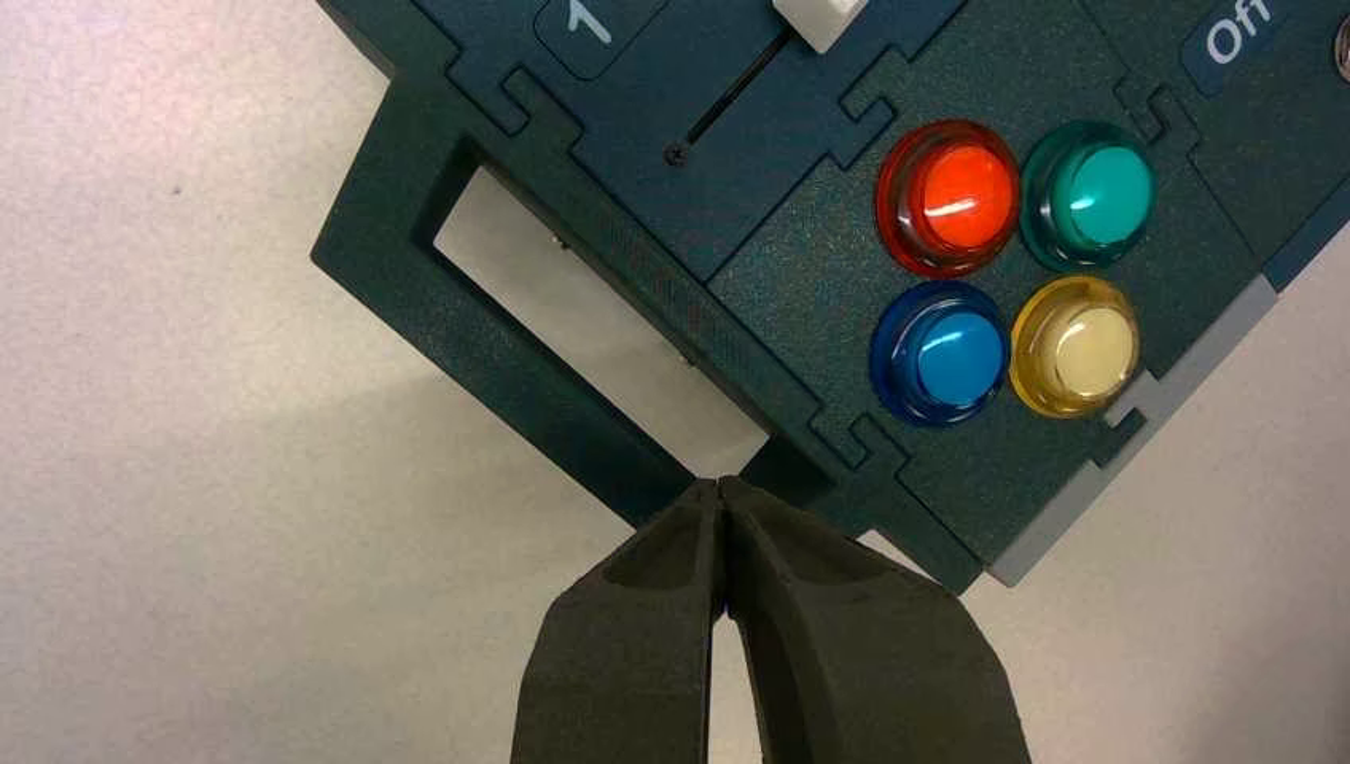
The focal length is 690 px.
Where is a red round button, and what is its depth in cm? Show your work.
Location: (949, 194)
Edge pixels: (948, 121), (948, 277)
Span in the image = 277 - 121 = 156 px
True span ≈ 3.3 cm
Distance = focal length × true span / span in the image = 690 × 3.3 / 156 = 14.6 cm
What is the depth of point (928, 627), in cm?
7.5
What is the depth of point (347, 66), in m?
0.198
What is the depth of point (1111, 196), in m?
0.150
